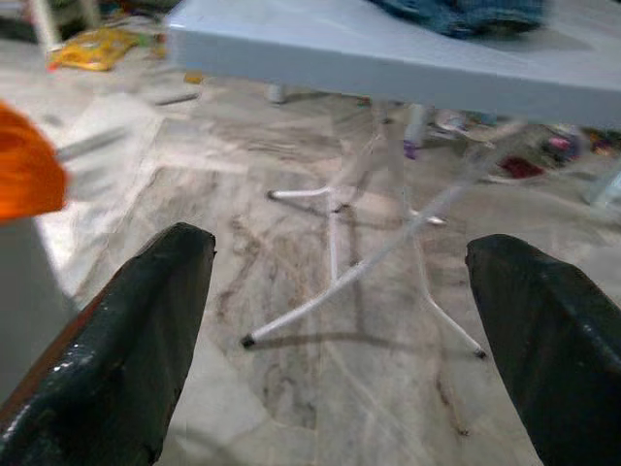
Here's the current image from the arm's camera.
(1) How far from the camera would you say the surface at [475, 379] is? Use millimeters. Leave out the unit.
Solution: 930
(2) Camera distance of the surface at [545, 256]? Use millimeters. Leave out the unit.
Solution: 81
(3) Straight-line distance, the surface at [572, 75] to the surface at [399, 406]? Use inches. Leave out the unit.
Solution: 28.3
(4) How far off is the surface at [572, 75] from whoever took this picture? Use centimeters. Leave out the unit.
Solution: 38.7
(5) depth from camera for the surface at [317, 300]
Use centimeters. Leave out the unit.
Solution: 87.9
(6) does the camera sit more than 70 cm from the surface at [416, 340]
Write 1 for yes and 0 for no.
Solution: 1
